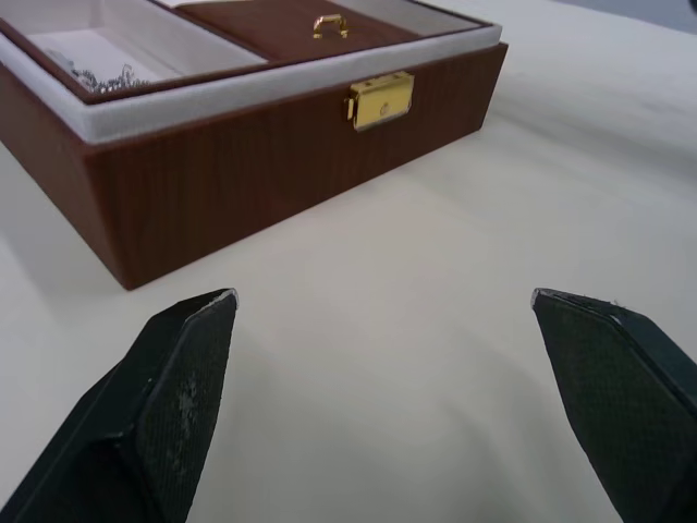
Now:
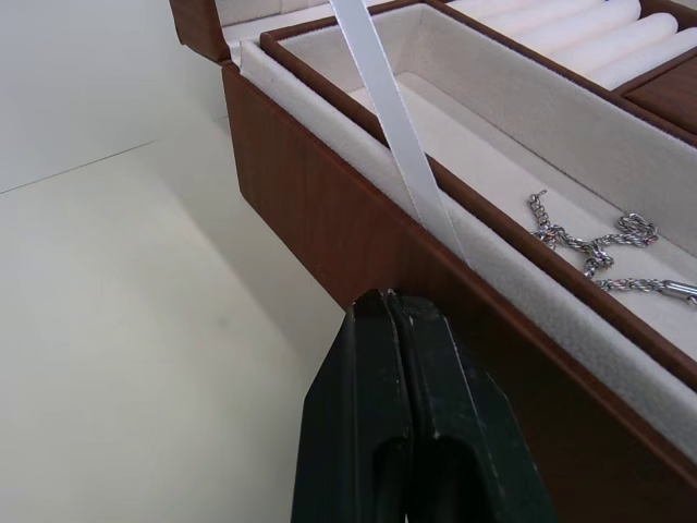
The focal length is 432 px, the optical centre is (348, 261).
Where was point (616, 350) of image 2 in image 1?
[22, 61]
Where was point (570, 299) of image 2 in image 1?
[14, 46]
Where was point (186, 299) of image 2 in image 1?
out of view
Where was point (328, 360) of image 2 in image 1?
on the gripper
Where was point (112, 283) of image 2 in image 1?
out of view
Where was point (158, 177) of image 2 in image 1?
out of view
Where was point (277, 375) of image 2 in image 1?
out of view
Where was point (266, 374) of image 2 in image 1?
out of view
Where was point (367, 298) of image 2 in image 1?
on the gripper
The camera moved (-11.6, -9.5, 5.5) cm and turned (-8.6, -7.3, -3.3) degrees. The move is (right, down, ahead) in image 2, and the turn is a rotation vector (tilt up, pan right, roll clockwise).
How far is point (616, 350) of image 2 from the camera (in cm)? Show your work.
Same point in image 1: (22, 61)
Lens distortion: small
With the camera's turn undone = (22, 61) rotated by (8.6, 7.3, 3.3) degrees = (92, -20)
Disparity in x = 92 - 616 = -524 px
Pixels from centre = 92 - 348 = -256 px
Depth = (focal length * move right - pixels from centre * move ahead) / disparity = (432 * (-11.6) - (-256) * 5.5) / (-524) = (-5011.2 - (-1408)) / (-524) = -3603.2 / (-524) = 6.9 cm
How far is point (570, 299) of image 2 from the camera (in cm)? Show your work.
Same point in image 1: (14, 46)
Lens distortion: small
With the camera's turn undone = (14, 46) rotated by (8.6, 7.3, 3.3) degrees = (84, -37)
Disparity in x = 84 - 570 = -486 px
Pixels from centre = 84 - 348 = -264 px
Depth = (focal length * move right - pixels from centre * move ahead) / disparity = (432 * (-11.6) - (-264) * 5.5) / (-486) = (-5011.2 - (-1452)) / (-486) = -3559.2 / (-486) = 7.3 cm
